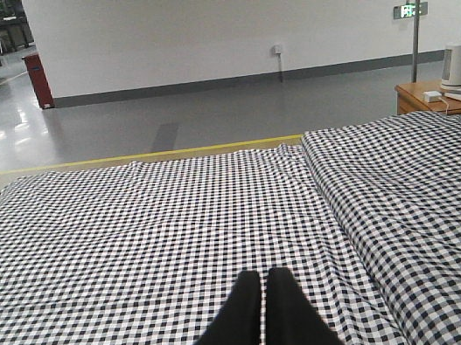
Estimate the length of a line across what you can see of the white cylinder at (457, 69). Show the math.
True size ≈ 17.7 cm
Endpoints: (457, 86), (458, 42)
Apparent size = √((458 − 457)² + (86 − 42)²) = 44 px
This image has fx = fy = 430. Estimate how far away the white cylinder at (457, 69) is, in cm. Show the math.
Depth = focal length × true size / apparent size = 430 × 17.7 / 44 = 173.0 cm
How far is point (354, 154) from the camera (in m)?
1.202
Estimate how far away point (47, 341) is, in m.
0.748
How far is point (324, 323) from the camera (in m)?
0.100
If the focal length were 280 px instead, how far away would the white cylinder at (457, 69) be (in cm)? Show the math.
Depth = focal length × true size / apparent size = 280 × 17.7 / 44 = 112.6 cm
